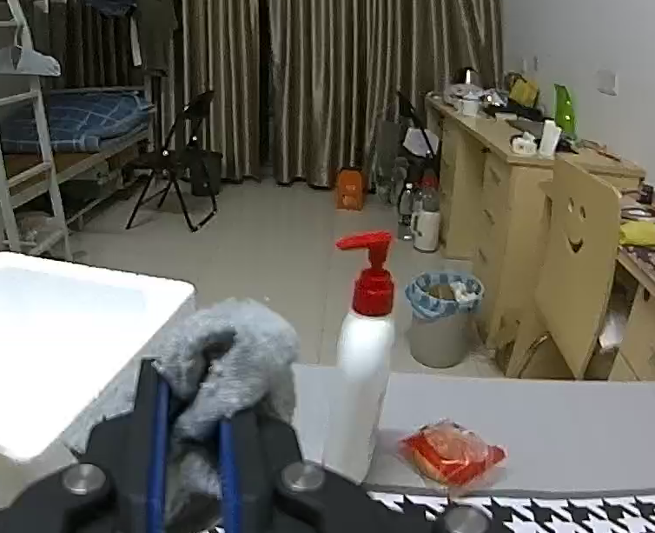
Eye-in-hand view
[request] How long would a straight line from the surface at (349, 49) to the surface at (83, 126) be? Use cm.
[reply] Roughly 189.8 cm
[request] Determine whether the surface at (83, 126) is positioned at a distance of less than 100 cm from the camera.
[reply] No
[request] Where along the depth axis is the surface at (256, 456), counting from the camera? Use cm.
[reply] Roughly 9.0 cm
